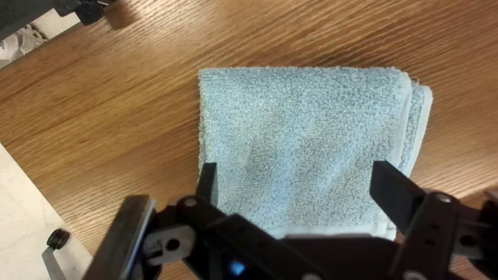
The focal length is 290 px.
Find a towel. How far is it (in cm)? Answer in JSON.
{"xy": [300, 125], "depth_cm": 22.6}
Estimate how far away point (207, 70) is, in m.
0.231
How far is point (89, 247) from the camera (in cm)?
29.9
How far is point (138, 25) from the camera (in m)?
0.227
